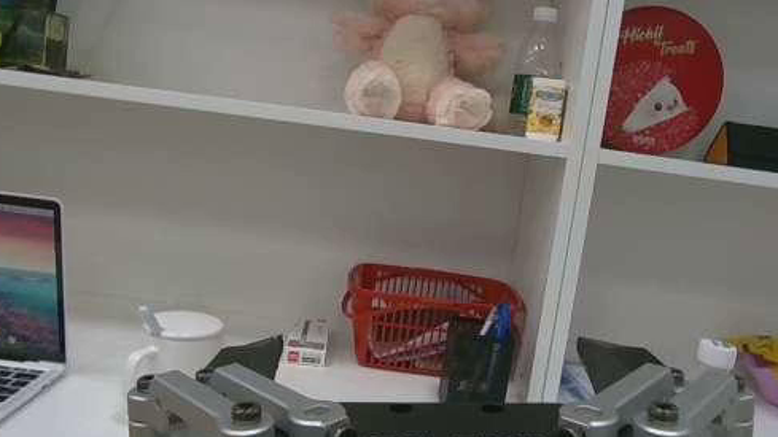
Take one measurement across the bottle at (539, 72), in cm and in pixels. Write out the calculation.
Actual span ≈ 6.0 cm
Edges: (516, 65), (558, 79)
Span in pixels = √((558 - 516)² + (79 - 65)²) = 44 px
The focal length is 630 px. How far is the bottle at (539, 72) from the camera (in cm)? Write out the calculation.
Distance = focal length × actual span / span in pixels = 630 × 6.0 / 44 = 85.9 cm
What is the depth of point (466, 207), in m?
1.017
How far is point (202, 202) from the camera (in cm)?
101.7
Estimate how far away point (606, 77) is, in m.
0.755
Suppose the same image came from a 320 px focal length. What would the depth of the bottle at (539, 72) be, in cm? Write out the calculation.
Distance = focal length × actual span / span in pixels = 320 × 6.0 / 44 = 43.6 cm
